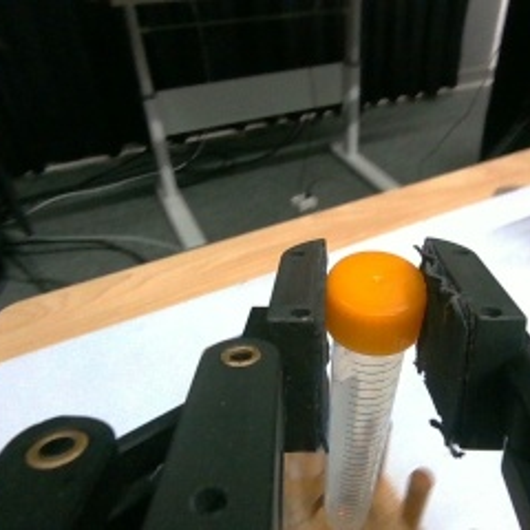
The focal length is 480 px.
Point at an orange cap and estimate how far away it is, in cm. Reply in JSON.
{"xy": [376, 290], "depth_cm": 9.0}
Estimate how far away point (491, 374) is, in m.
0.076
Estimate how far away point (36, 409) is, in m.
0.310
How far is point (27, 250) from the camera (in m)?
1.534
